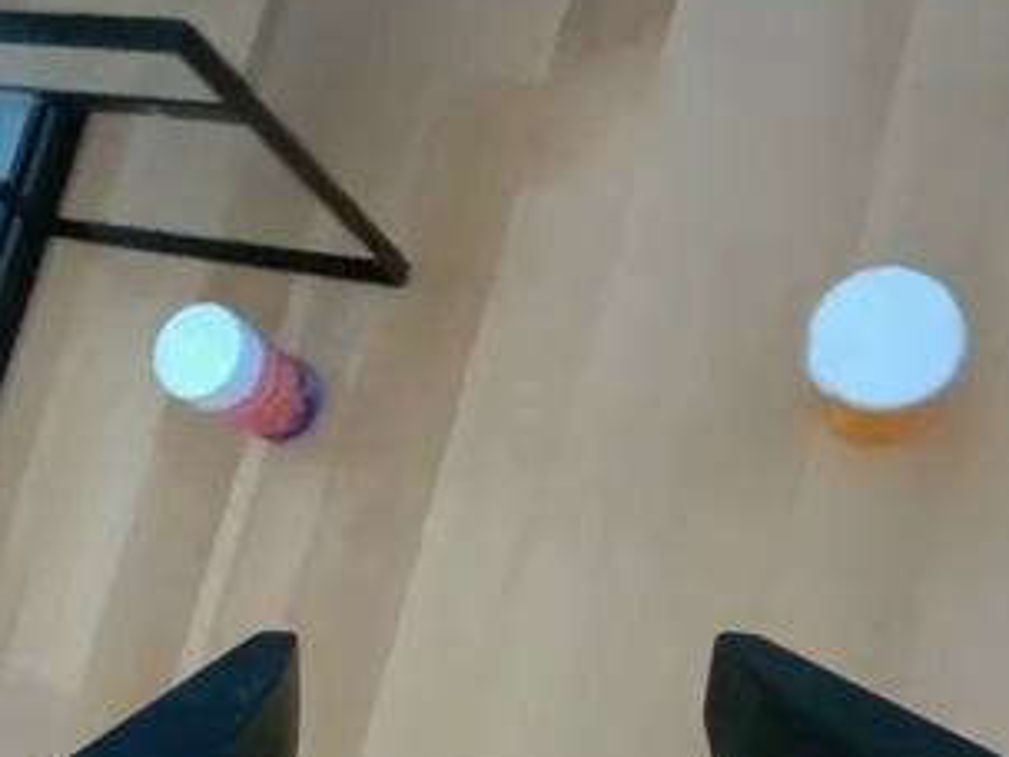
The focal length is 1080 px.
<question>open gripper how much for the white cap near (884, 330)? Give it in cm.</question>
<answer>around 4.7 cm</answer>
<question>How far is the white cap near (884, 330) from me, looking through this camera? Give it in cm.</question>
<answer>around 33.8 cm</answer>
